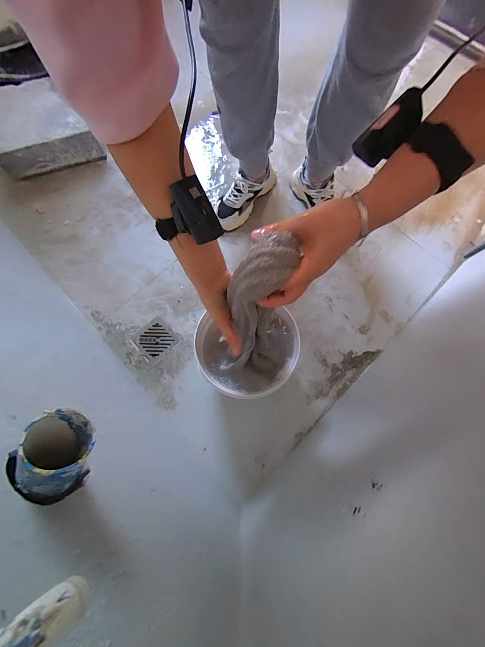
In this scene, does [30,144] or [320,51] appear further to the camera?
[320,51]

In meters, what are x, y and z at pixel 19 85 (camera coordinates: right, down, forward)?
(-0.702, -0.748, 0.835)

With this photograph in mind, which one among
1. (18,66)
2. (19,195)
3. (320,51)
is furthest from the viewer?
(320,51)

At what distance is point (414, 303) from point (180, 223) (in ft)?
2.349

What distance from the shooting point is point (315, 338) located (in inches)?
28.54

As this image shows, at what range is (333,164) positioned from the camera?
2.132 ft

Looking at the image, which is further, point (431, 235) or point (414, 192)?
point (431, 235)

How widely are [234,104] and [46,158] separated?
674 mm

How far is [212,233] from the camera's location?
1.017 ft

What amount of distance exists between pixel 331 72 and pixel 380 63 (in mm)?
122

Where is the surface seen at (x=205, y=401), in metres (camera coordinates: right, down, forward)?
(-0.095, 0.201, 0.686)

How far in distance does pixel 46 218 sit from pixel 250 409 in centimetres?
85.5

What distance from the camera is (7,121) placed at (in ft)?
2.541

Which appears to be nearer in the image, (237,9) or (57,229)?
(237,9)

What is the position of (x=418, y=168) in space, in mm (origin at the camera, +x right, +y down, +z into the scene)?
(165, -146, 249)

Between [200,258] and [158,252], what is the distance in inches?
18.83

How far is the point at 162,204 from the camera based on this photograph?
1.029 feet

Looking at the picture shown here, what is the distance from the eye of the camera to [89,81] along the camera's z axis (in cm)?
22.2

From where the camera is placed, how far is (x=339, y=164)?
0.647 metres

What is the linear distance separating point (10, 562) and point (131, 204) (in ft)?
2.782

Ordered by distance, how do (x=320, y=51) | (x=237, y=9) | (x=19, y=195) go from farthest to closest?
(x=320, y=51), (x=19, y=195), (x=237, y=9)

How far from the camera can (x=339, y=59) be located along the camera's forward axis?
0.453 m

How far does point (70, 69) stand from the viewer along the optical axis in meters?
0.217
